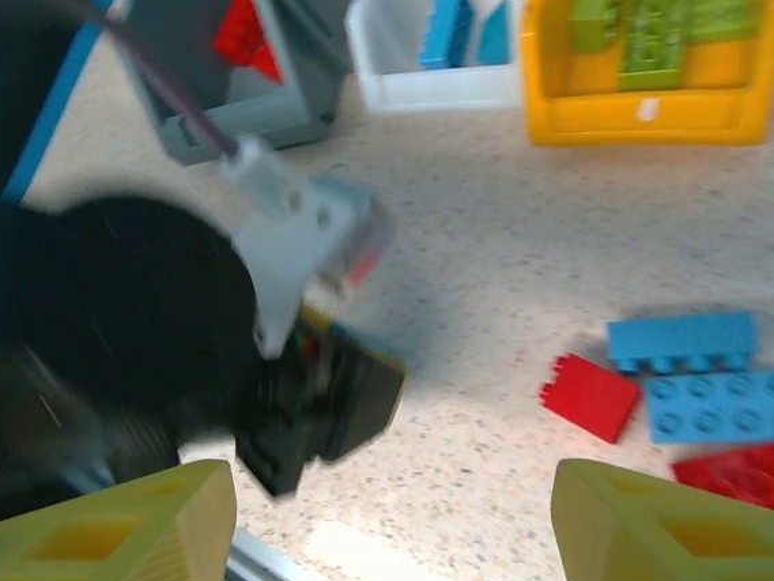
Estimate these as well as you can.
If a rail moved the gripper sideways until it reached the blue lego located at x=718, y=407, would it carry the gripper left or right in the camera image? right
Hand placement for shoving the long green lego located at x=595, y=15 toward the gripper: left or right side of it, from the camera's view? right
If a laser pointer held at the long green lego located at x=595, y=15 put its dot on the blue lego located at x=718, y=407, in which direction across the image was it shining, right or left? right
